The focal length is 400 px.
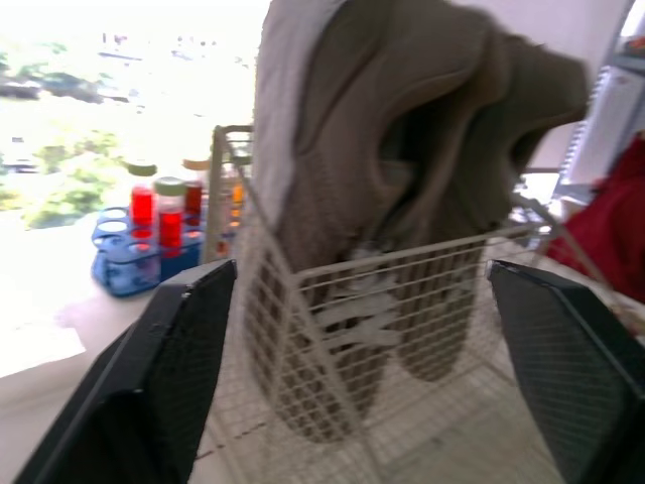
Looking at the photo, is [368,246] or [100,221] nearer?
[368,246]

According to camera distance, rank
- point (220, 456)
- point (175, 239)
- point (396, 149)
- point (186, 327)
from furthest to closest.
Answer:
point (175, 239) → point (220, 456) → point (396, 149) → point (186, 327)

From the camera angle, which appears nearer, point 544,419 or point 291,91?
point 544,419

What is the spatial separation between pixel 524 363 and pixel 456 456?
0.287 metres

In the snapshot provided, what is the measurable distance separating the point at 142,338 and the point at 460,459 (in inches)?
13.11

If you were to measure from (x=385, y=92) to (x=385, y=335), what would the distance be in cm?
13.9

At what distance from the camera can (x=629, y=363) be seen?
6.0 centimetres

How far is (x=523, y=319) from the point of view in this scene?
0.285 ft

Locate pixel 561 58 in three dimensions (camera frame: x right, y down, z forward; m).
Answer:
(0.134, -0.103, 0.223)

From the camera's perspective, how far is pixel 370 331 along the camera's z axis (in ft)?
0.735

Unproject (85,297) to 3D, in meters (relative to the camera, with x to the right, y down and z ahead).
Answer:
(-0.254, 0.060, 0.421)

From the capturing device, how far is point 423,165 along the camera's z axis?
0.636 ft

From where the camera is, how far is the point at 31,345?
0.350 metres

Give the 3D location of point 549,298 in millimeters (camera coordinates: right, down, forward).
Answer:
(43, 11, 77)

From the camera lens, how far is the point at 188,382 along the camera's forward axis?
0.228 ft

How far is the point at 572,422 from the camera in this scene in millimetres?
69

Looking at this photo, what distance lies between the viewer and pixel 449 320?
300 millimetres

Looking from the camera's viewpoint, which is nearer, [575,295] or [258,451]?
[575,295]

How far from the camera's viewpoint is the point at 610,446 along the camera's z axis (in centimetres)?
6.1

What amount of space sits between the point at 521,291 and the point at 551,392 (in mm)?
22

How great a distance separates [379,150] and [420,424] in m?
0.272

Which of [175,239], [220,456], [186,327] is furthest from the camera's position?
[175,239]

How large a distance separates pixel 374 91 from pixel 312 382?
0.498 feet
